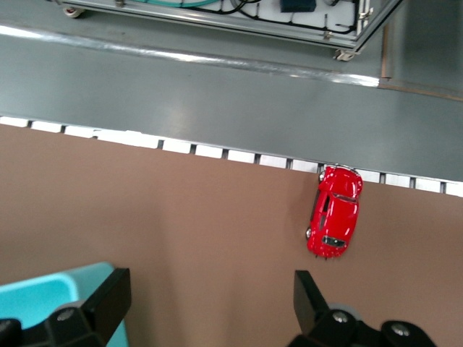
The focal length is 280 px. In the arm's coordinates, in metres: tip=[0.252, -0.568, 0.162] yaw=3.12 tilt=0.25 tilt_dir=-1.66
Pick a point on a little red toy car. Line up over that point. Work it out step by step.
Little red toy car: at (335, 212)
Going straight down, the gripper lands at: (221, 245)
Error right in the image ≈ 0.125 m
Error up in the image ≈ 0.035 m
Image right, in the arm's axes = (cos(yaw), sin(yaw)) = (cos(3.12), sin(3.12)) = (-1.000, 0.022)
Image up, in the arm's axes = (-sin(yaw), cos(yaw)) = (-0.022, -1.000)
Move = error right · image right + error up · image up = 0.125 · (-1.000, 0.022) + 0.035 · (-0.022, -1.000) = (-0.126, -0.032) m
Goal = tip + move = (0.252, -0.568) + (-0.126, -0.032) = (0.126, -0.600) m
Length of the move = √((-0.126)² + (-0.032)²) = 0.130 m
Already lined up (within 0.02 m)? 0.130 ≥ 0.02, so no
